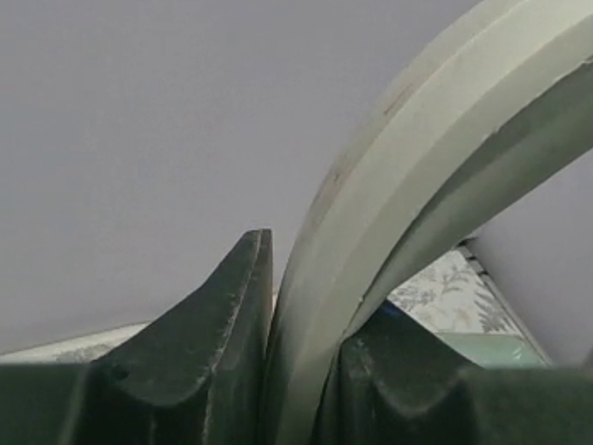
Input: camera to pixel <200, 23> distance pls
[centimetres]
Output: about 53.7 cm
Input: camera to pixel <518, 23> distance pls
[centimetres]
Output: about 9.1 cm
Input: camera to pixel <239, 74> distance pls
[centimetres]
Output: about 59.5 cm
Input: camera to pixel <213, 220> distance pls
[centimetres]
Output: about 73.3 cm
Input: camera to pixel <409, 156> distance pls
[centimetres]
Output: about 9.2 cm
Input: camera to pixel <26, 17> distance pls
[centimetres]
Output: about 46.6 cm
